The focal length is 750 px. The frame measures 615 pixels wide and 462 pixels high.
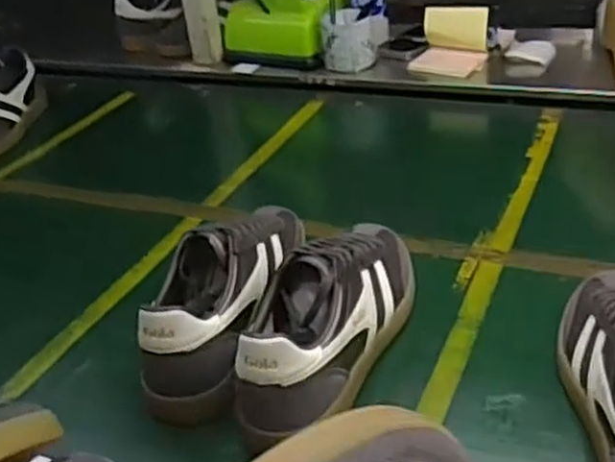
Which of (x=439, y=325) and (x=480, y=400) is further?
(x=439, y=325)

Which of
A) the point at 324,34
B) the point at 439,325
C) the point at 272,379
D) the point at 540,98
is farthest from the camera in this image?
the point at 324,34

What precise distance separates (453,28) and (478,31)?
39 mm

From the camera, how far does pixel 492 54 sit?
1.139 metres

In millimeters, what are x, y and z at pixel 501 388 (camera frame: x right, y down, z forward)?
(157, 128, 599)

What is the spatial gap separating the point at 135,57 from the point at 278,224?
79.9cm

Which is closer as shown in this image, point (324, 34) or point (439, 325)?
point (439, 325)

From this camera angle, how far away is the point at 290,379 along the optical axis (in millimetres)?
531

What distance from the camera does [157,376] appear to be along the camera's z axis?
58.5cm

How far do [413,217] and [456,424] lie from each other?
71.6 cm

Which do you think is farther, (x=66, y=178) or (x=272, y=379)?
(x=66, y=178)

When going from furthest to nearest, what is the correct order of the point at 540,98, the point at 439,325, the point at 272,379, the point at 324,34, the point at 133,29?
the point at 133,29 → the point at 324,34 → the point at 540,98 → the point at 439,325 → the point at 272,379

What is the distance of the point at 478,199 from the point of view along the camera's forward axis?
4.004 feet

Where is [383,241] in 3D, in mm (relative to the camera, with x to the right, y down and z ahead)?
(72, 10, 710)

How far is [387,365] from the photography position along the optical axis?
0.639 meters

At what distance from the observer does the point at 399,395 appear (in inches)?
24.15

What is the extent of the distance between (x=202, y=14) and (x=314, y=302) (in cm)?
78.4

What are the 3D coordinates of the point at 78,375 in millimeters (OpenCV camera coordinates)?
(-203, 128, 675)

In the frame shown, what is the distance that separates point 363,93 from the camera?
3.910 ft

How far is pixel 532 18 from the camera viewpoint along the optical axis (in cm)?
196.5

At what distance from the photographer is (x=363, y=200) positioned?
1.265m

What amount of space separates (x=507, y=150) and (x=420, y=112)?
15.2 cm

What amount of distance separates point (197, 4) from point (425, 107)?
410mm
